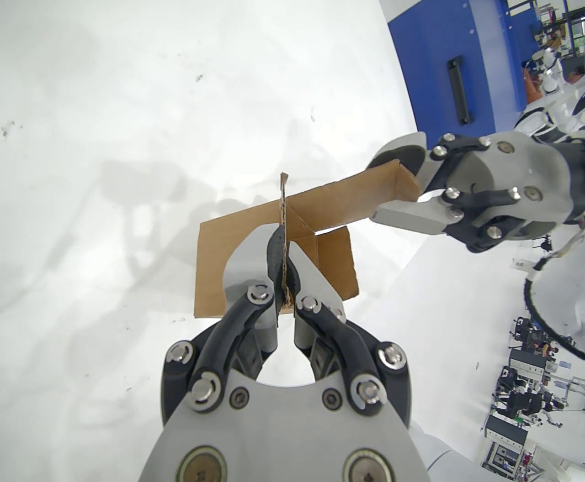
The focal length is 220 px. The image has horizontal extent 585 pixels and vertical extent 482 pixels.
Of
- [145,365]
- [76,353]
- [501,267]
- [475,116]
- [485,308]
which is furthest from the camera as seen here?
[501,267]

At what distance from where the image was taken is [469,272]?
9.951 ft

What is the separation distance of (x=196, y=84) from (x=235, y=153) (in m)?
0.080

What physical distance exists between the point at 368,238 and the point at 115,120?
39.7 cm

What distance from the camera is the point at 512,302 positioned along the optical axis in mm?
4718

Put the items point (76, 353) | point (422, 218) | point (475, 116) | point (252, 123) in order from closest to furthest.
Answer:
point (422, 218)
point (76, 353)
point (252, 123)
point (475, 116)

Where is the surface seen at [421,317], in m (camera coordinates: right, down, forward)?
(1.416, 0.737, 2.220)

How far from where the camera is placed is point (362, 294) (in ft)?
1.353

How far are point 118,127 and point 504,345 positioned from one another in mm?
7308

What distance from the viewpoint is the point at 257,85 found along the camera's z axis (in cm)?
26.5

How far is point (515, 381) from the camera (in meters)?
4.390

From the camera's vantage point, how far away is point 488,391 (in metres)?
4.295

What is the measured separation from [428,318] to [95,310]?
2832mm

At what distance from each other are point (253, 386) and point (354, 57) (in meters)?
0.488

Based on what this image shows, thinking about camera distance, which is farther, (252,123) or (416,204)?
(252,123)

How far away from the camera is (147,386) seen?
8.63 inches

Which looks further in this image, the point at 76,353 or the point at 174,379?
the point at 76,353

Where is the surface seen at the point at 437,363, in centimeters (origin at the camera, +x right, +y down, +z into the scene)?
(189.1, 144.9, 259.4)

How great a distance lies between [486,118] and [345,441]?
2.155ft

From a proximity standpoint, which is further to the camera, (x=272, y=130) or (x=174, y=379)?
(x=272, y=130)

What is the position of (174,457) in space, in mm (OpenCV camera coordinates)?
(-26, 49, 47)

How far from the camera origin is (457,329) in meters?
2.916

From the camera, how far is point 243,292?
0.094 metres
